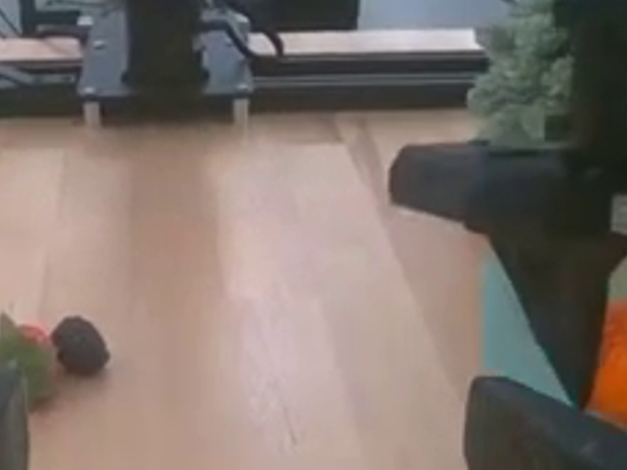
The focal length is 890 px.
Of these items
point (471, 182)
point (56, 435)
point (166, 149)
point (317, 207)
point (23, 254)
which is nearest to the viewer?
point (471, 182)

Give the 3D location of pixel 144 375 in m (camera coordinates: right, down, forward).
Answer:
(-0.077, 0.063, 0.391)

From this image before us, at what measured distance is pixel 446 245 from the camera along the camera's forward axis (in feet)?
1.69

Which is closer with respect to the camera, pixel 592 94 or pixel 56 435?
pixel 592 94

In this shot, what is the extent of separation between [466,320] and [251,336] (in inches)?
4.21

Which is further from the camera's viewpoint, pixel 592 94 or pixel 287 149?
pixel 287 149

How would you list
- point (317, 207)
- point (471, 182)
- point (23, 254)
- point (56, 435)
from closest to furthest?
point (471, 182) → point (56, 435) → point (23, 254) → point (317, 207)

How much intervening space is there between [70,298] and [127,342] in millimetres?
50

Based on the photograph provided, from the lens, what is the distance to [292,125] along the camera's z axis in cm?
65.3

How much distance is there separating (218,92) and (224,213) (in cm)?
14.6

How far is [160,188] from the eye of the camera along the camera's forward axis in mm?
554

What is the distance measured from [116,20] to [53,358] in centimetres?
44.6

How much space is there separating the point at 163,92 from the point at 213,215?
153 millimetres

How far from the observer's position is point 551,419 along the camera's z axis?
0.10m

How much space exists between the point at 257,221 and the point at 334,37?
313 mm

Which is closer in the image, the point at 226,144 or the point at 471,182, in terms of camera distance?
the point at 471,182

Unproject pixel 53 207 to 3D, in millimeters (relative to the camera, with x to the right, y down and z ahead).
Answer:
(-158, -17, 523)

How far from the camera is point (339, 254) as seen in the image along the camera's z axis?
1.639ft

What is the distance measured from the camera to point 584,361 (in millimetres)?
329

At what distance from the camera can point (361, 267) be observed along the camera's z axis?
48.7 cm

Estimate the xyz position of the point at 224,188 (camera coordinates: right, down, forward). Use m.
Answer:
(-0.058, -0.029, 0.559)

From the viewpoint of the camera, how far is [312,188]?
1.857 ft

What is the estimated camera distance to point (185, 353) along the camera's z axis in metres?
0.41
